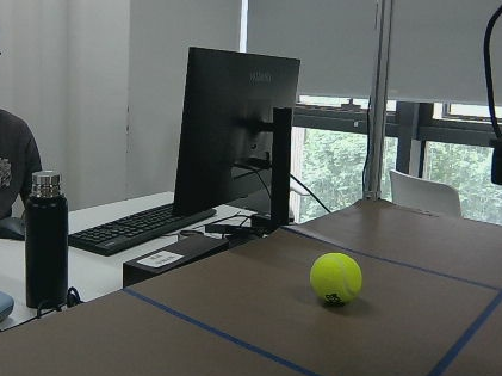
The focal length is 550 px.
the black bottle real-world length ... 9in.
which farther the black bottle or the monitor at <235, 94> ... The monitor.
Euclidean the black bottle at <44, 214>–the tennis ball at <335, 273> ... 19in.
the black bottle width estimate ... 3in.
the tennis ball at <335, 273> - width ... 3in.
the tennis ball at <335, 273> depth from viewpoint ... 29in.
